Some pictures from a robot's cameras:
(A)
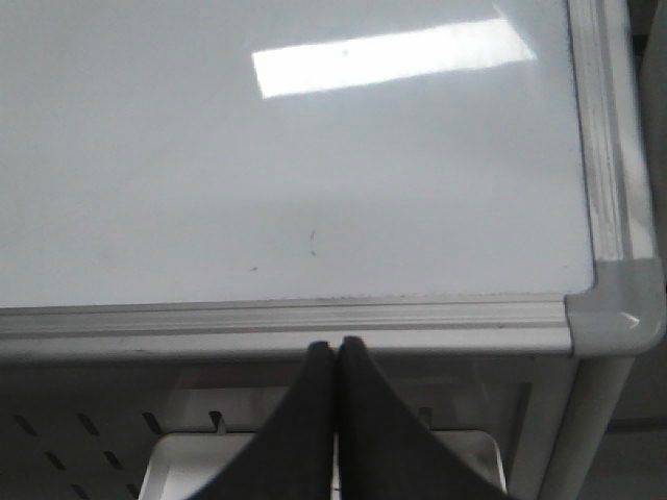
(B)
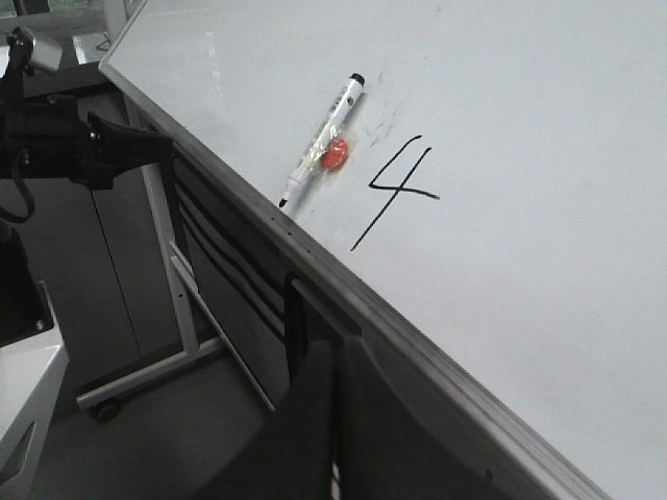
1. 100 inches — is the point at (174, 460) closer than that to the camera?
Yep
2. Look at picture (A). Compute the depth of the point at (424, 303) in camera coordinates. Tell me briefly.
Looks like 7.0 inches.
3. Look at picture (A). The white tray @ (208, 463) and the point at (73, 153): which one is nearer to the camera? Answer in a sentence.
That would be the point at (73, 153).
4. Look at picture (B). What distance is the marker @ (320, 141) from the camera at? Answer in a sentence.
I'd say 16.7 inches.
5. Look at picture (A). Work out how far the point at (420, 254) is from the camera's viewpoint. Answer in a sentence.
The camera is 7.2 inches from the point at (420, 254).
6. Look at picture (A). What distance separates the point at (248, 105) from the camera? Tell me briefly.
About 7.8 inches from the camera.
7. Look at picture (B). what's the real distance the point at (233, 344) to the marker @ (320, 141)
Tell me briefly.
About 22.0 inches, straight-line.
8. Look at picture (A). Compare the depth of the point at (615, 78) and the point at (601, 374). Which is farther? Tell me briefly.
Probably the point at (601, 374).
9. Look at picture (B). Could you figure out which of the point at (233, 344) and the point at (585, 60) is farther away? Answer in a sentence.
It's the point at (233, 344).
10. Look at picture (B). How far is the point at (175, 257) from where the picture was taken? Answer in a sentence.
It's 46.3 inches away.
